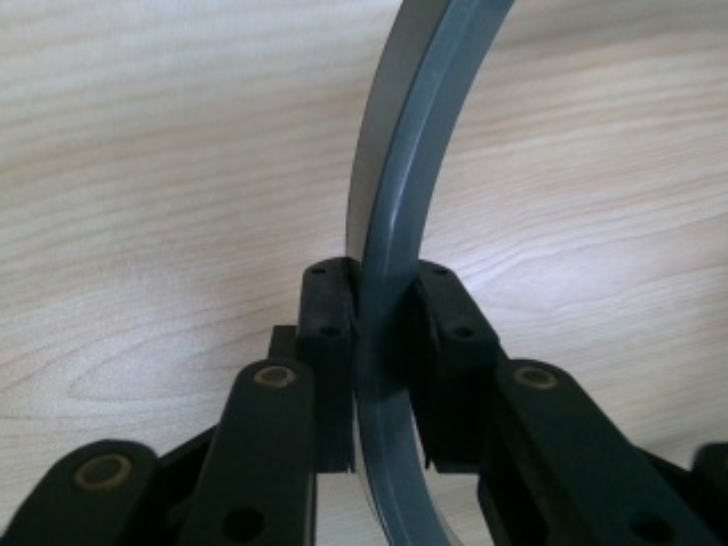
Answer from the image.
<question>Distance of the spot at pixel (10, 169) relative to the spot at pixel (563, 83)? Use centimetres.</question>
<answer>Roughly 18.8 centimetres.</answer>
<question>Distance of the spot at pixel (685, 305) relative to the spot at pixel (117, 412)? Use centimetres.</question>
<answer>Roughly 23.1 centimetres.</answer>
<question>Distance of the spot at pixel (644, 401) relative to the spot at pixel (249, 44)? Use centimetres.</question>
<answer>Roughly 21.6 centimetres.</answer>
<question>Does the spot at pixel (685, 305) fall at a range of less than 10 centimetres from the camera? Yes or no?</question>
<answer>No.</answer>
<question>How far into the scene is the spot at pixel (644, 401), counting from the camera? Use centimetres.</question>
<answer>Its depth is about 22.3 centimetres.</answer>
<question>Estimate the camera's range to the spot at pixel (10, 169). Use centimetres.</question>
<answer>14.4 centimetres or so.</answer>
